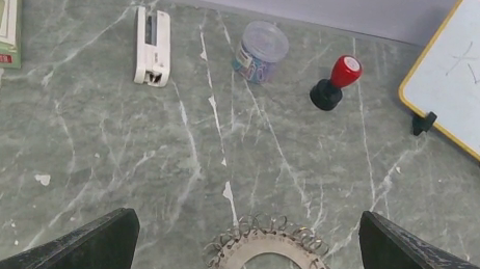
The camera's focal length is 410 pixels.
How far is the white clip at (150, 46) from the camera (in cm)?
46.0
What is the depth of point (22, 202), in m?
0.351
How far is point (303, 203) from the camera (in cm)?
47.5
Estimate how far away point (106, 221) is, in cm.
12.6
